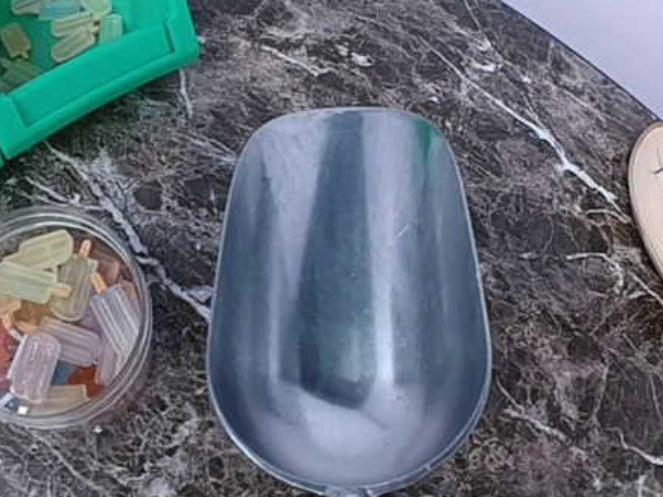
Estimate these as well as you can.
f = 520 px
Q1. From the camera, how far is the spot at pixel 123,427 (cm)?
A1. 21.4 centimetres

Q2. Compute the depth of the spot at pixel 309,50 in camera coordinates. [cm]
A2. 33.1 centimetres

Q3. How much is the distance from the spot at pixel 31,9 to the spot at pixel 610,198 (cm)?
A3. 43.9 centimetres

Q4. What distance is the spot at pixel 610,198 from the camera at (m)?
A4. 0.365 metres

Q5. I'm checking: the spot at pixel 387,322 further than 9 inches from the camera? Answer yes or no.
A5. No

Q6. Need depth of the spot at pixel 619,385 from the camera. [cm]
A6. 30.1 centimetres

